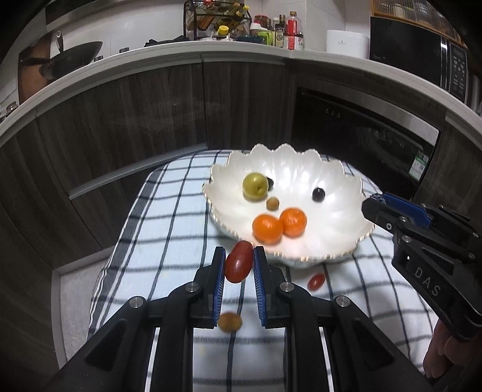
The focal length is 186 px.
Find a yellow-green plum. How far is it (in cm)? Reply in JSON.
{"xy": [255, 185], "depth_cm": 32.6}
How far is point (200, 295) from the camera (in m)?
0.072
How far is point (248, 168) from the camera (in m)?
0.380
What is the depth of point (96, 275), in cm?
67.4
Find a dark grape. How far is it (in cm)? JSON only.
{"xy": [270, 183], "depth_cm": 36.2}
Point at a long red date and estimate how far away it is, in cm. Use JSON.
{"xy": [239, 261], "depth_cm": 11.0}
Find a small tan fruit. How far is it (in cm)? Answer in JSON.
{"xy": [273, 204], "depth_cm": 32.0}
